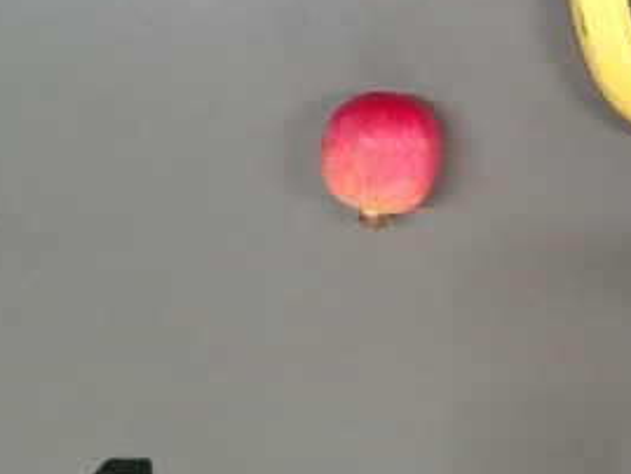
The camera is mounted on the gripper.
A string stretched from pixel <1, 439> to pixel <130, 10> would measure 0.34m.
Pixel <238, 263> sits 0.66m from the camera.
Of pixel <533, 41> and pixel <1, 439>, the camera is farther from pixel <1, 439>.
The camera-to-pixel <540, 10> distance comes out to 0.58m.
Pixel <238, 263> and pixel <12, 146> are 0.17m apart.
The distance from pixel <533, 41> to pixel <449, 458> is 0.31m.
